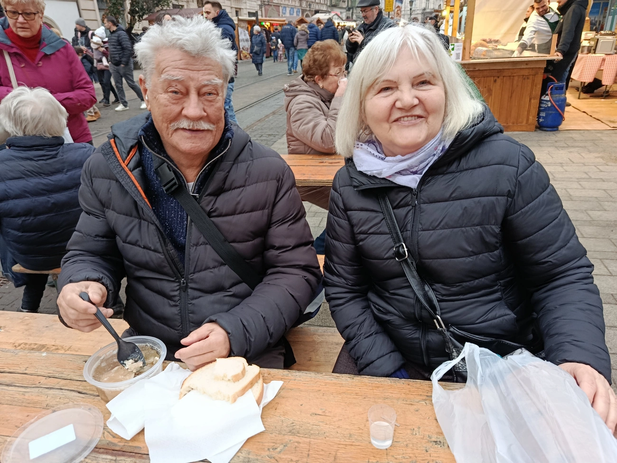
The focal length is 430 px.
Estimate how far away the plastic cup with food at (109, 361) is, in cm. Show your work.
Endpoints: (89, 383), (163, 342)
Real size ≈ 13.2 cm
Size in pixels = √((163 − 89)² + (383 − 342)²) = 85 px
Depth = focal length × real size / size in pixels = 430 × 13.2 / 85 = 66.8 cm
